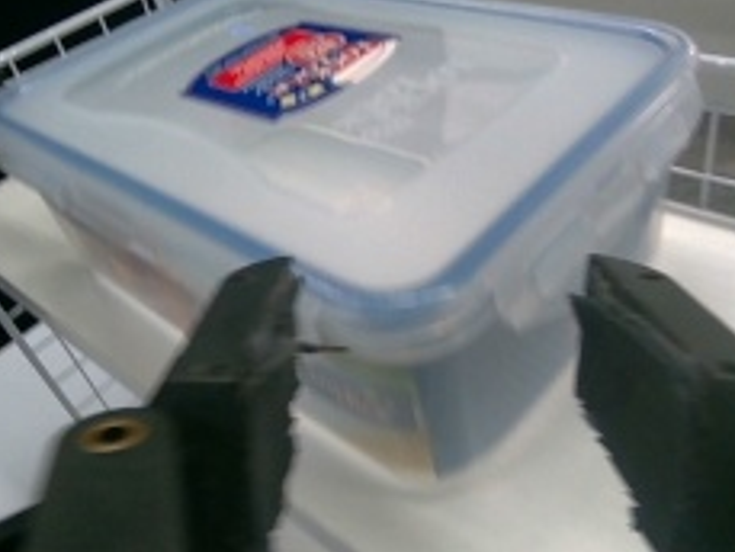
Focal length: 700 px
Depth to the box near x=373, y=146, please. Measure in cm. 16.2 cm
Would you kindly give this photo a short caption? Gripper approaching a clear plastic container
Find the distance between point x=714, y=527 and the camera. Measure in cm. 7.4 cm
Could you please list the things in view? Plastic container, label, gripper jaws, white surface, wire rails
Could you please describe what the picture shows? Two dark gripper jaws are in front of a clear plastic container with a blue-edged lid and a blue and red label, resting on a white surface with white wire rails around it.
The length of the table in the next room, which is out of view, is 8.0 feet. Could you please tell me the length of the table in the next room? The table in the next room is 8.0 feet long.
